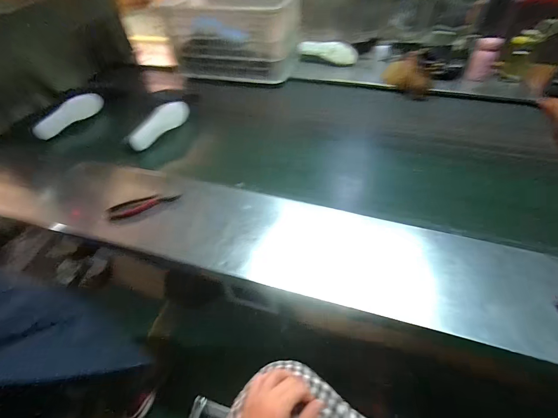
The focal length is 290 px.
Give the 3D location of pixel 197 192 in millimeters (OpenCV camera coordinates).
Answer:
(-224, -46, 802)

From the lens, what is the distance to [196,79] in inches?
53.10

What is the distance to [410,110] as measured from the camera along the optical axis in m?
1.240

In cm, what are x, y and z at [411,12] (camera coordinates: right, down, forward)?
(62.9, -93.5, 138.1)

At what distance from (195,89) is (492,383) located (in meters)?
1.462

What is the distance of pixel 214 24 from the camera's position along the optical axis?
1234mm

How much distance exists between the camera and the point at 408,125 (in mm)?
1262

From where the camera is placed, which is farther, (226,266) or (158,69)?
(158,69)

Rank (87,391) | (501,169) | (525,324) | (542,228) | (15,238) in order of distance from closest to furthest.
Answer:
1. (525,324)
2. (542,228)
3. (501,169)
4. (87,391)
5. (15,238)

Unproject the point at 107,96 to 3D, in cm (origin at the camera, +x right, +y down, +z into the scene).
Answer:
(-81.6, -53.5, 138.2)

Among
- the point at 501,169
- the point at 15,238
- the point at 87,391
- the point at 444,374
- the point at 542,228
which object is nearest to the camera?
the point at 444,374

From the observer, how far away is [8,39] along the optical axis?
3.463 feet

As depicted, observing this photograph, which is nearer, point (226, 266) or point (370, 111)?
point (226, 266)

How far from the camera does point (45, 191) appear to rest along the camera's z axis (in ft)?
4.073

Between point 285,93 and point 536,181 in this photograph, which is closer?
point 536,181

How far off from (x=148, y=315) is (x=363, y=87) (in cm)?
140.7

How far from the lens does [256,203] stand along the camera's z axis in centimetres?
77.0

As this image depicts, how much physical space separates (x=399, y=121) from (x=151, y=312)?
1.376m

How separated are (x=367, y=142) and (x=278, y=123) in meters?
0.452

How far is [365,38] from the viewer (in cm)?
137.9

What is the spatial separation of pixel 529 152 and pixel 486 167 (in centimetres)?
13.3

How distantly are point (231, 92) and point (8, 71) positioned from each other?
2.775 feet

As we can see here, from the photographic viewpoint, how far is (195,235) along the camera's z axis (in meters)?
0.721
